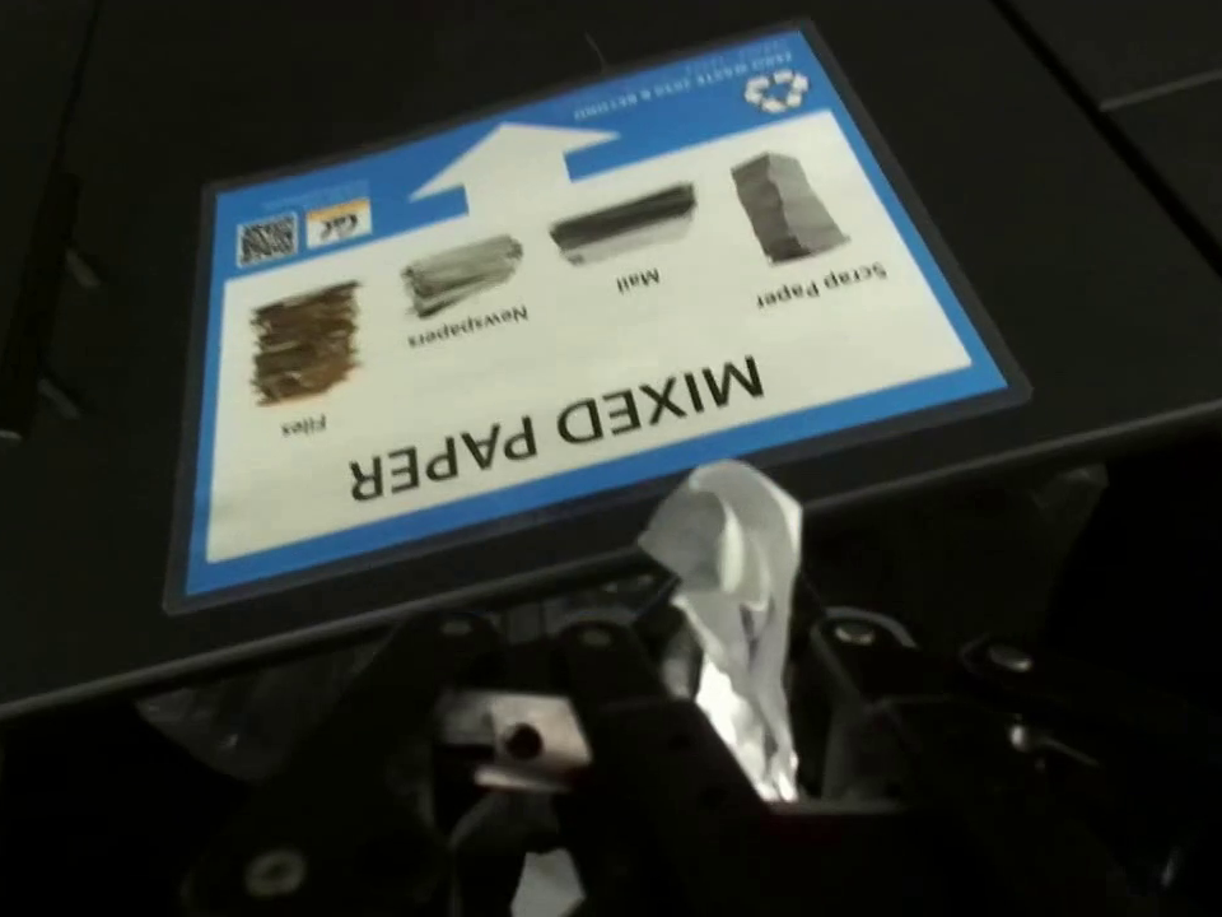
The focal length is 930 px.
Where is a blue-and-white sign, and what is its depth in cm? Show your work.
Pixel: (603, 291)
Edges: (191, 396), (906, 207)
Apparent size = √((906 - 191)² + (396 - 207)²) = 740 px
Real size ≈ 29.3 cm
Distance = focal length · real size / apparent size = 930 · 29.3 / 740 = 36.8 cm
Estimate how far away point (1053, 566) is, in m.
0.371
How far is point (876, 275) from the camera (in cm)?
34.3
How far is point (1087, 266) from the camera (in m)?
0.326
